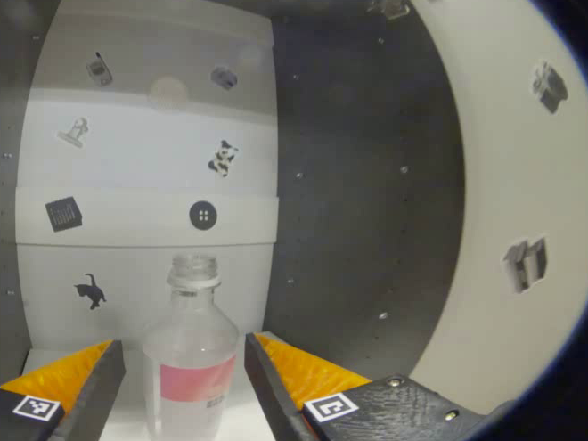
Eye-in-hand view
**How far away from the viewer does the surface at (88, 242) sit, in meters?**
~0.267 meters

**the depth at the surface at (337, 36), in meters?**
~0.310 meters

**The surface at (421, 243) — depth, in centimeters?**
~25.7 centimeters

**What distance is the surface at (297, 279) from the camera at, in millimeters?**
~397 millimeters

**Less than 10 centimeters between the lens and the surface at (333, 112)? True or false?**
false

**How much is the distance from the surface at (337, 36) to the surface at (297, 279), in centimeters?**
~37.9 centimeters

